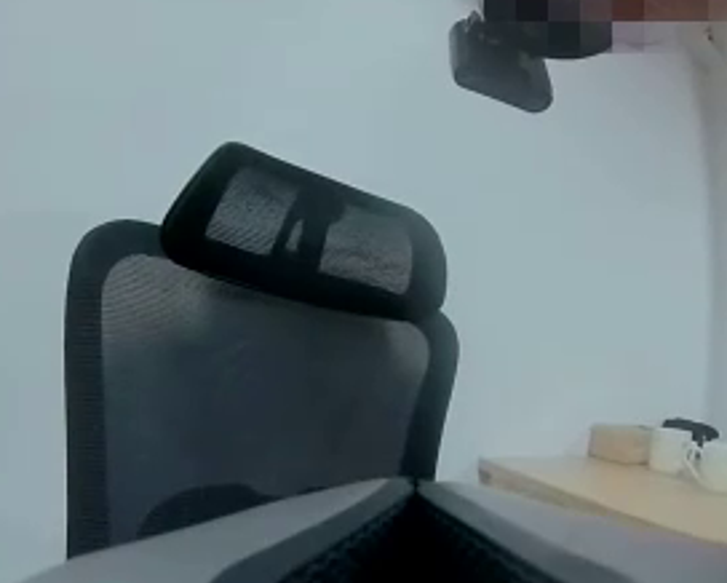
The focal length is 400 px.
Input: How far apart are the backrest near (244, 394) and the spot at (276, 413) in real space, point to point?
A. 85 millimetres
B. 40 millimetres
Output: B
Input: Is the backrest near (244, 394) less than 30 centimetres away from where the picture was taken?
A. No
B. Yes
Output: A
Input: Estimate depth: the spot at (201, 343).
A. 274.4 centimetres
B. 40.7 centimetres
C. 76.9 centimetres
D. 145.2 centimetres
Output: B
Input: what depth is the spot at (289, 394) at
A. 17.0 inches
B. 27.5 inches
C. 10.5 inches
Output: A
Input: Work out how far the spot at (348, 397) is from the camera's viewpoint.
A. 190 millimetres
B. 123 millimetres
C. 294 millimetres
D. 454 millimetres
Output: D
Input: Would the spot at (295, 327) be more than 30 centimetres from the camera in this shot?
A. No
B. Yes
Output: B
